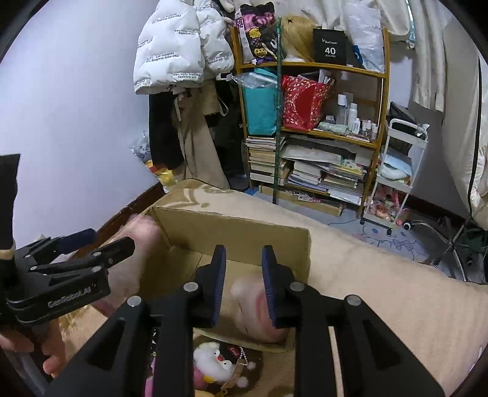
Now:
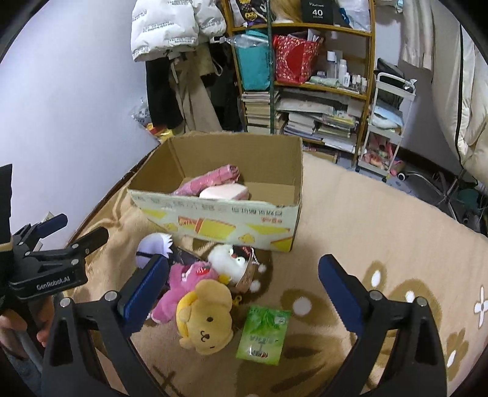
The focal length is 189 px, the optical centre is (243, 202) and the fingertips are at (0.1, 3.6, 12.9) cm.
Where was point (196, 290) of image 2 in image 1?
out of view
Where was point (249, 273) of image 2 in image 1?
[236, 374]
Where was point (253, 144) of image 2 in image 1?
[253, 231]
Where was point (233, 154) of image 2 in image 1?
[228, 237]
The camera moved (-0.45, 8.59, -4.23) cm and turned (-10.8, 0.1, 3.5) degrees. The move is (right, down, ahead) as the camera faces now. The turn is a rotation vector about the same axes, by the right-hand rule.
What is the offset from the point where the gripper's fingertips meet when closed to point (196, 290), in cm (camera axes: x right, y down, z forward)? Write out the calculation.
Match in image 1: out of view, so can't triangulate
Depth ~ 18.1 cm
Right of the camera ~ -5.0 cm
Down from the camera ~ 9.4 cm
From the fingertips = (right, down, depth) - fingertips = (-5.0, 9.4, 18.1) - (0.1, 3.6, 12.9) = (-5.1, 5.8, 5.2) cm
Is that point where the fingertips would close? no
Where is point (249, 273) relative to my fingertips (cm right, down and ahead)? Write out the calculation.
Match in image 1: (236, 374)
Lens distortion: too large to triangulate
Depth ~ 24.5 cm
Right of the camera ~ 0.8 cm
Down from the camera ~ 9.6 cm
From the fingertips = (right, down, depth) - fingertips = (0.8, 9.6, 24.5) - (0.1, 3.6, 12.9) = (0.7, 6.0, 11.6) cm
Is that point where the fingertips would close? no
